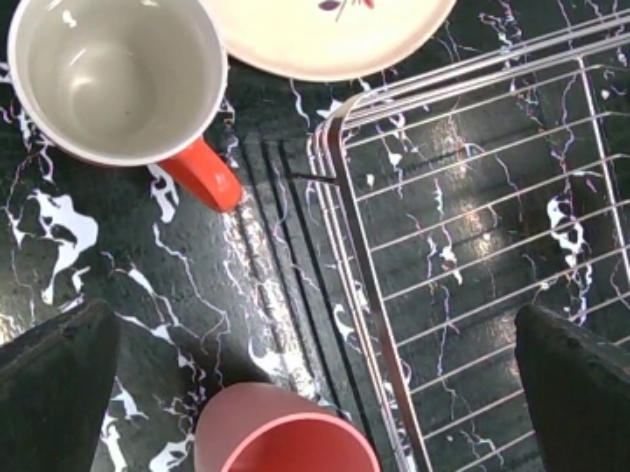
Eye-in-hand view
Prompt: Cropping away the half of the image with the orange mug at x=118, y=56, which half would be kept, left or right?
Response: right

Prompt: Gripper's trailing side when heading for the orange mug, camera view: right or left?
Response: right

